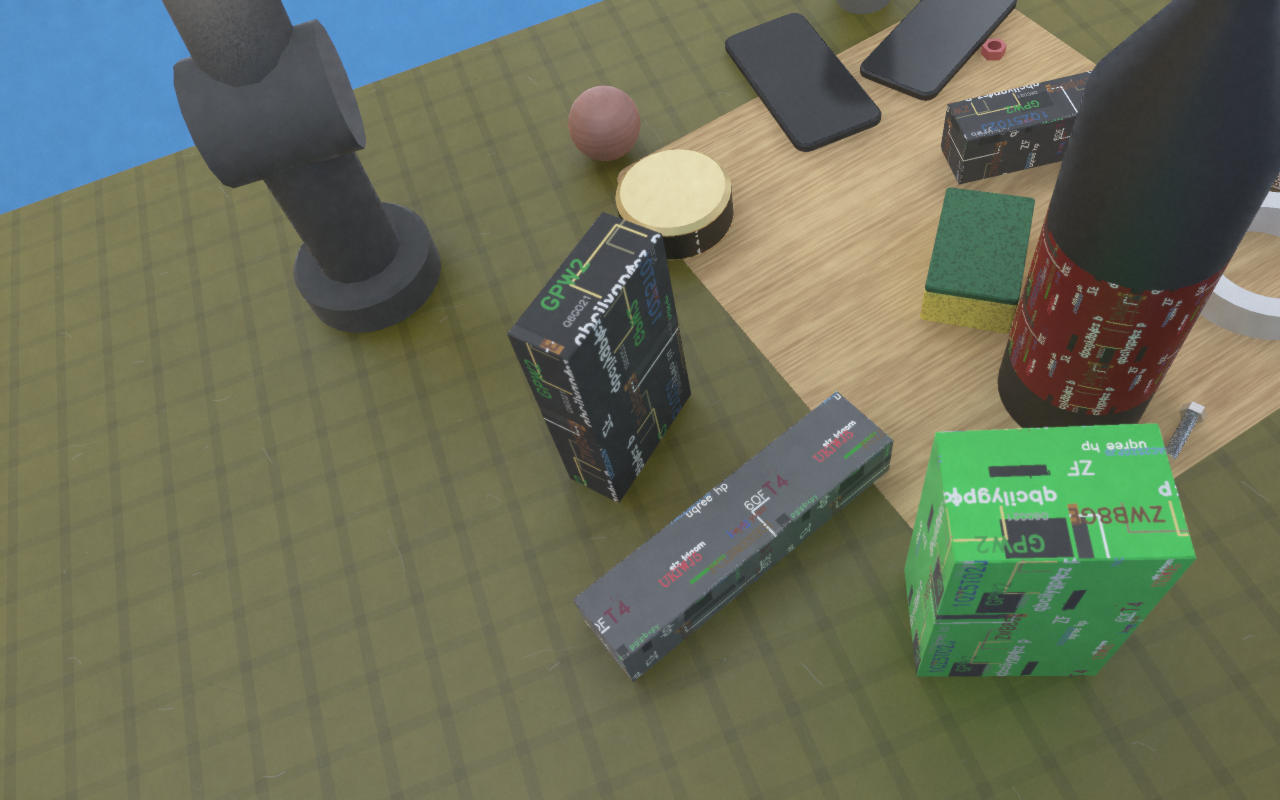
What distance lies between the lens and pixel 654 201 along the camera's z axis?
0.705 metres

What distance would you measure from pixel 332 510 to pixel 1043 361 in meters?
0.452

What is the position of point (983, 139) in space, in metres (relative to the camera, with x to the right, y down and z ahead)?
(0.240, -0.182, 0.683)

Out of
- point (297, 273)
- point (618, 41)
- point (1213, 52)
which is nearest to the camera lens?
point (1213, 52)

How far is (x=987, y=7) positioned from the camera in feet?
2.637

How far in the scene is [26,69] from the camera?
7.891 ft

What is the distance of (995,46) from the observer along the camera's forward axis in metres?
0.785

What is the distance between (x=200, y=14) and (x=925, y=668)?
53.3 cm

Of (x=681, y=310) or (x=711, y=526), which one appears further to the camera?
(x=681, y=310)

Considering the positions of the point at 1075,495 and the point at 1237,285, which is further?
the point at 1237,285

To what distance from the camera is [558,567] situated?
23.73 inches

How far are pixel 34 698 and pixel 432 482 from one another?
0.275m

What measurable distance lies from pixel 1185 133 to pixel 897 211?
32.0 cm

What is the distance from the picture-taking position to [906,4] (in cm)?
83.3

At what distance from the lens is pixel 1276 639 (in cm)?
52.2

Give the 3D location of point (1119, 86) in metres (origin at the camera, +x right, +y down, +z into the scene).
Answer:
(0.202, -0.132, 0.412)

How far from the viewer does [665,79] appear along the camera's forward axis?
2.709ft
